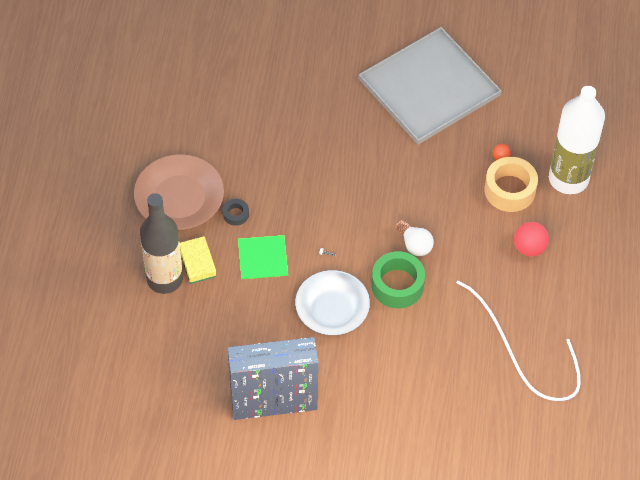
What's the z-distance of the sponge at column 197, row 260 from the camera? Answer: 3.74 meters
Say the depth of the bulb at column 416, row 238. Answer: 3.74 meters
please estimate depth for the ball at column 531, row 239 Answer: 3.73 meters
